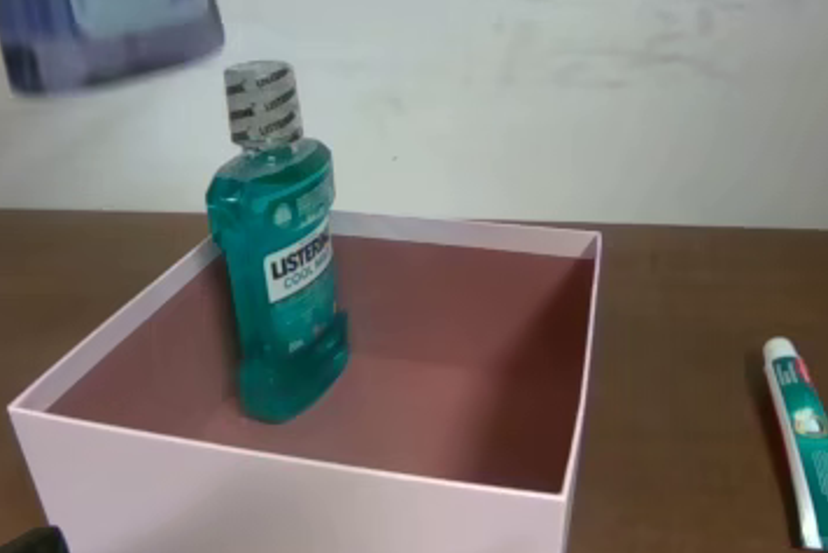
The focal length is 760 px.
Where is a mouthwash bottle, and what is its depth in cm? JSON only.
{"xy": [271, 190], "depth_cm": 33.8}
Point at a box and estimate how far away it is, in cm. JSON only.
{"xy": [355, 528], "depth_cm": 24.0}
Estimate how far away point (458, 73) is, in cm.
57.9
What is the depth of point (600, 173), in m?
0.609
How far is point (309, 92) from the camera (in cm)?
59.7
